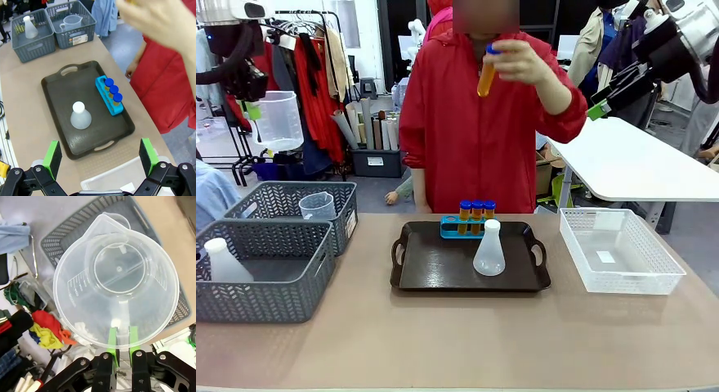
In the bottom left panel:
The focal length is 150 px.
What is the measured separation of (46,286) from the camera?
162.2 centimetres

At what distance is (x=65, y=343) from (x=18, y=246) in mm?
1192

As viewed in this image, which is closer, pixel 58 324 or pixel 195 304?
pixel 195 304

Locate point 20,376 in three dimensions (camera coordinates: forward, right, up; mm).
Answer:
(1035, -699, -709)

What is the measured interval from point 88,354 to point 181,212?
1.785m

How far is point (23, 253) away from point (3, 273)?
43.1 cm

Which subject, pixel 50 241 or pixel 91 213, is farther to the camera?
pixel 50 241

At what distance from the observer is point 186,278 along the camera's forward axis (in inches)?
18.88

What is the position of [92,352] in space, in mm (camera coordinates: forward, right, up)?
(1781, -79, -734)

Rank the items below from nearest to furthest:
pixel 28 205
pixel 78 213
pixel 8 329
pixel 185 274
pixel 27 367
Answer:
1. pixel 78 213
2. pixel 185 274
3. pixel 8 329
4. pixel 28 205
5. pixel 27 367

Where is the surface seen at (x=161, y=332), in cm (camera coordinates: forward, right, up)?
(57.9, 26.9, -16.4)

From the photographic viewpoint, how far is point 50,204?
134.1 cm

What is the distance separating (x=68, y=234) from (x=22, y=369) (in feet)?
3.941

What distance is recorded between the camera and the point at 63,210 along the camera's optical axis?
4.422 feet

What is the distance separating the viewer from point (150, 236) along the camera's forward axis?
1.364 feet

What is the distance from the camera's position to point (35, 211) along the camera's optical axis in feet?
4.570

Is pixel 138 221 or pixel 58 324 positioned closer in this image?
pixel 138 221

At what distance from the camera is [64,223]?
0.391 m

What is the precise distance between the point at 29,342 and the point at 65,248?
2064 millimetres

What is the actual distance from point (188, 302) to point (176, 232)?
24.7cm

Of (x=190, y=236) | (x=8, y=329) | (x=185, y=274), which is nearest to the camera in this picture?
(x=190, y=236)

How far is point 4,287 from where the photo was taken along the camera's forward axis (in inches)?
62.25

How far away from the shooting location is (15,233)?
115.4cm
